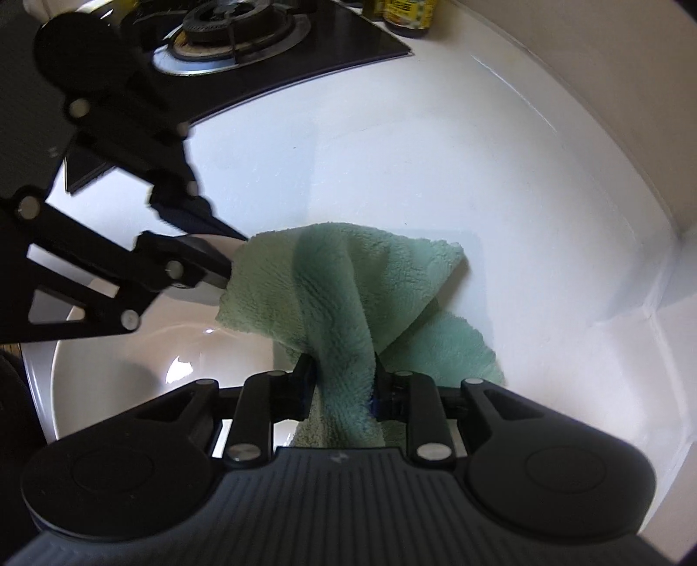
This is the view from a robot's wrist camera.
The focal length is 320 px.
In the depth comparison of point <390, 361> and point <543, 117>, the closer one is point <390, 361>.
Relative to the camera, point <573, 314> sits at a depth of 22.1 centimeters.
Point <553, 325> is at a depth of 21.7 centimeters.
